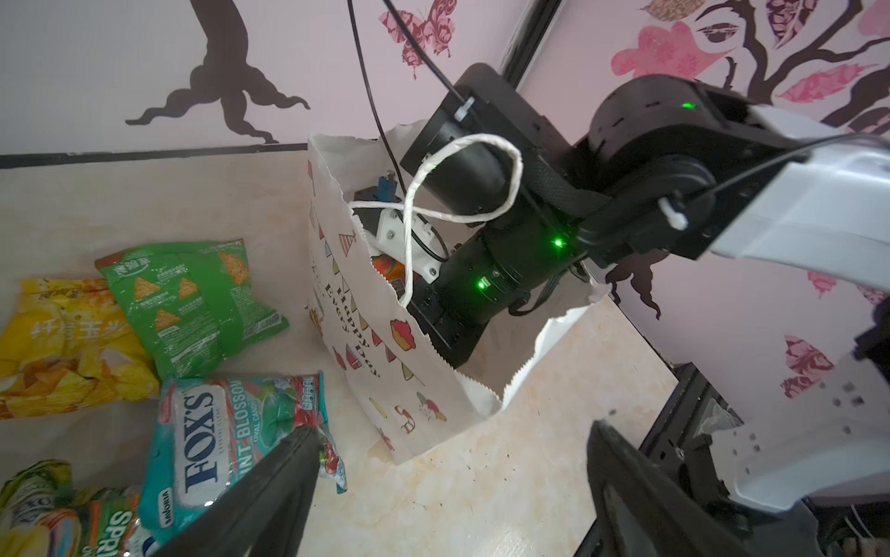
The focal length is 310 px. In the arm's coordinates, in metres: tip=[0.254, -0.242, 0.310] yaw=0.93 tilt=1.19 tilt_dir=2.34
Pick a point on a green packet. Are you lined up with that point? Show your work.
Green packet: at (193, 298)
Going straight down, the gripper lands at: (332, 513)
Error right in the picture ≈ -0.182 m
Error up in the picture ≈ 0.162 m
Picture right, in the arm's axes = (cos(yaw), sin(yaw)) = (cos(0.93), sin(0.93)) = (0.598, 0.802)
Picture up, in the arm's axes = (-sin(yaw), cos(yaw)) = (-0.802, 0.598)
Move = error right * picture right + error up * picture up = -0.182 * (0.598, 0.802) + 0.162 * (-0.802, 0.598) = (-0.239, -0.049) m
New position = tip + move = (0.254, -0.242) + (-0.239, -0.049) = (0.015, -0.291) m
Length of the move = sqrt((-0.239)^2 + (-0.049)^2) = 0.244 m
Lined up (within 0.02 m)? 0.244 >= 0.02, so no
